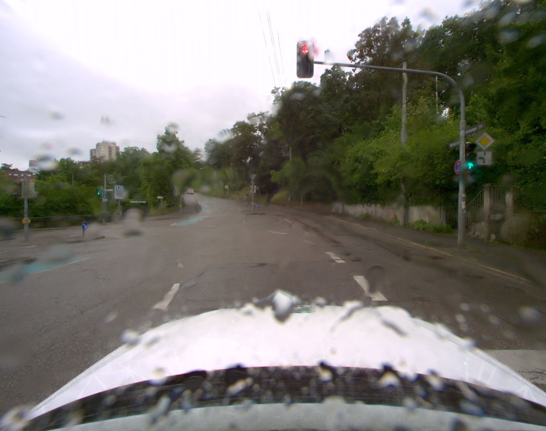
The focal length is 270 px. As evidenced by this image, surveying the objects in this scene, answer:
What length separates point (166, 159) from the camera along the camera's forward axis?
3712cm

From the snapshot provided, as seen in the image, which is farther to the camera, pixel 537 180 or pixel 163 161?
pixel 163 161

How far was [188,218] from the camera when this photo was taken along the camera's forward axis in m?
26.4

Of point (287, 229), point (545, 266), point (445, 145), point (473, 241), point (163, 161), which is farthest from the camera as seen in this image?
point (163, 161)

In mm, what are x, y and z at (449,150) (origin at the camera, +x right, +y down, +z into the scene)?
(7100, -2574, 10099)

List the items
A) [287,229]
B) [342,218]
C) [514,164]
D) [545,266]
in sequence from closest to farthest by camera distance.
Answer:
[545,266]
[514,164]
[287,229]
[342,218]

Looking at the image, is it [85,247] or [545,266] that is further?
[85,247]

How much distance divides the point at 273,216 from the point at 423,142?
14812 mm

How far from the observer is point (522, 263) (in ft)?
19.3

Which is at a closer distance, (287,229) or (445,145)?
(445,145)

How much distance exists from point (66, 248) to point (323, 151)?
25920 millimetres

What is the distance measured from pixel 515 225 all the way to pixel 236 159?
2009 inches

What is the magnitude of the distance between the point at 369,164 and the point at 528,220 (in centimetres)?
1077

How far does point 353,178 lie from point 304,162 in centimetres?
1421

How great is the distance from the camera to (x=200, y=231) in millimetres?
15310

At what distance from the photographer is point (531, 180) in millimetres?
7260

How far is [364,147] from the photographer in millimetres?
18701

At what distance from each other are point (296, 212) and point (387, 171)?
49.4ft

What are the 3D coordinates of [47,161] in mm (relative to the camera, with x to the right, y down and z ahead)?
(-55687, -13498, 69051)

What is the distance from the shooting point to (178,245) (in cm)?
1059

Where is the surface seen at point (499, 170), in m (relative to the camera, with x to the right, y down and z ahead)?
(9.03, -1.76, 9.94)

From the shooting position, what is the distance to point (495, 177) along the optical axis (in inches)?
412

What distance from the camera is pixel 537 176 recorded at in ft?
23.4
